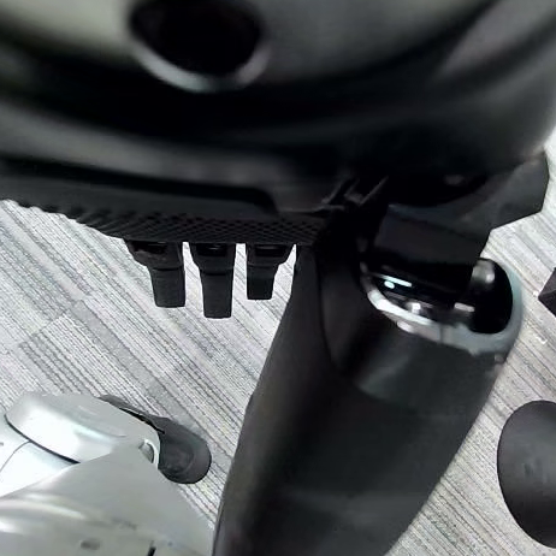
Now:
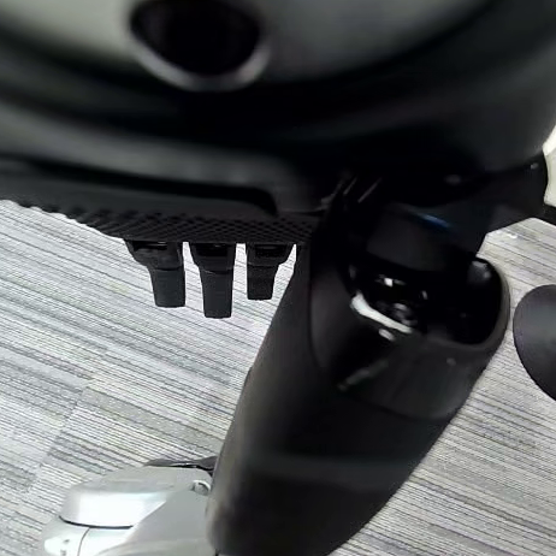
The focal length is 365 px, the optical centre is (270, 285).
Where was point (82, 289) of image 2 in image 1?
hidden
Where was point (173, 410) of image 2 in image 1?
[150, 359]
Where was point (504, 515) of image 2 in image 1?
out of view
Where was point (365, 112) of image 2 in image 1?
on the gripper
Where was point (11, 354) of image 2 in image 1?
[26, 238]
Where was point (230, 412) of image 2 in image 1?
[202, 384]
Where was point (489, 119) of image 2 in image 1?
on the gripper
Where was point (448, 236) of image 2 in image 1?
on the gripper
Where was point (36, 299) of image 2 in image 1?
hidden
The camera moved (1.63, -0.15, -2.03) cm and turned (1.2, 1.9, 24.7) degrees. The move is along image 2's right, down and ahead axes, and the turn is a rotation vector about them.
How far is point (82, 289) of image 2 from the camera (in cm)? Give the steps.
In image 1: hidden, so can't triangulate
Depth by eye ≈ 62.7 cm
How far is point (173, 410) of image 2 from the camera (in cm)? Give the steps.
In image 1: (150, 359)
Lens distortion: small
Corrected for the turn = (150, 359) rotated by (-1.2, -1.9, -24.7) degrees = (180, 414)
Parallax in x = 180 − 173 = 7 px, too small to triangulate
Depth by eye ≈ 59.2 cm
